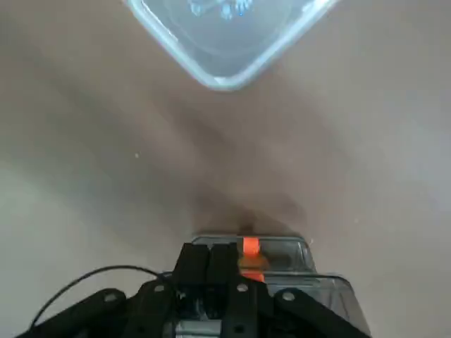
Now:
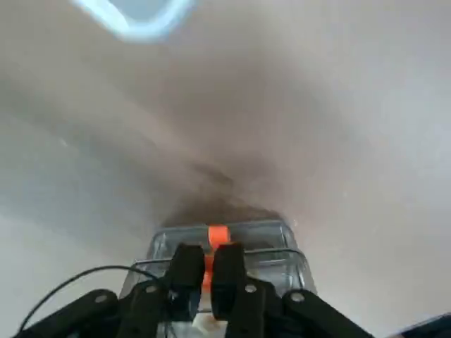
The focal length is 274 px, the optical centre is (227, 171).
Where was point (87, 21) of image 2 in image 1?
[179, 74]
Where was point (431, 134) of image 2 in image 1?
[428, 181]
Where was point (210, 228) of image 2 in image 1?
[244, 239]
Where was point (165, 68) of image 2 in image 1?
[230, 112]
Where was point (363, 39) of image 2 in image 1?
[381, 108]
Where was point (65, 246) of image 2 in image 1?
[112, 241]
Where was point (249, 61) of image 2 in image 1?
[294, 114]
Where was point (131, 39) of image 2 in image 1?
[208, 90]
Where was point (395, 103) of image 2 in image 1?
[402, 155]
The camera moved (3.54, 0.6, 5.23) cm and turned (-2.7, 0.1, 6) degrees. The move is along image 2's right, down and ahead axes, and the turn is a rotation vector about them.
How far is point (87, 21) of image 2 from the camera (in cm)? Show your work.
In image 1: (179, 74)
Lens distortion: small
With the camera's turn undone = (179, 74) rotated by (2.7, -0.1, -6) degrees = (167, 65)
Disparity in x = 167 - 87 = 80 px
Pixels from centre = 167 - 227 = -60 px
Depth = (focal length * move right - pixels from centre * move ahead) / disparity = (274 * 3.54 - (-60) * 5.23) / 80 = (969.96 - (-313.8)) / 80 = 1283.76 / 80 = 16.0 cm
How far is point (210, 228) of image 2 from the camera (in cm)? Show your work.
In image 1: (244, 239)
Lens distortion: small
With the camera's turn undone = (244, 239) rotated by (2.7, -0.1, -6) degrees = (250, 223)
Disparity in x = 250 - 210 = 40 px
Pixels from centre = 250 - 227 = 23 px
Depth = (focal length * move right - pixels from centre * move ahead) / disparity = (274 * 3.54 - 23 * 5.23) / 40 = (969.96 - 120.29) / 40 = 849.67 / 40 = 21.2 cm
